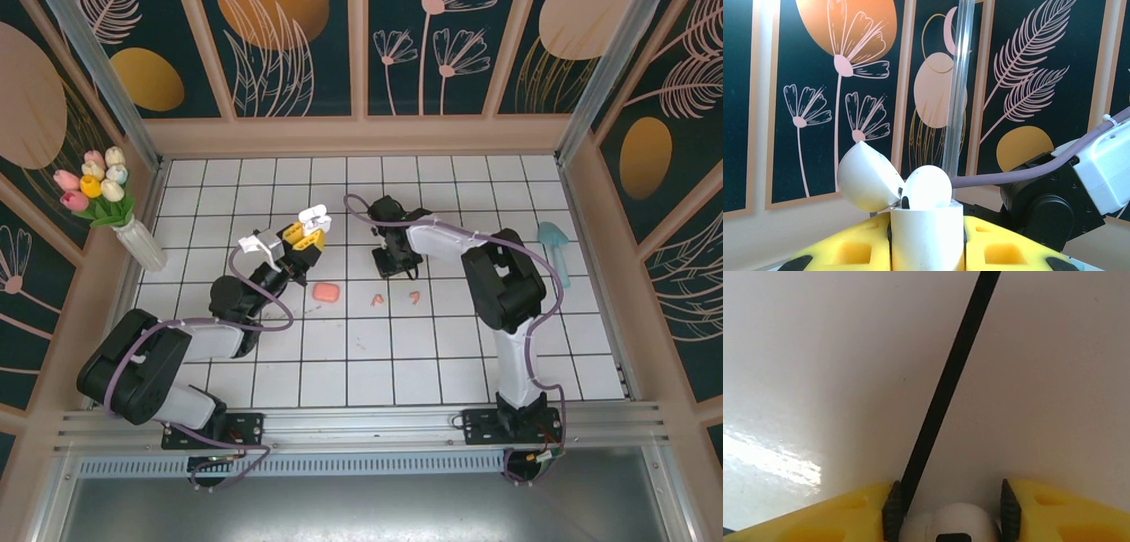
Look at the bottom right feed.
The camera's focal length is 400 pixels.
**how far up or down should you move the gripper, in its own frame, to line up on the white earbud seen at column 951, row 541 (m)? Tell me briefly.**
Looks like 0.003 meters down.

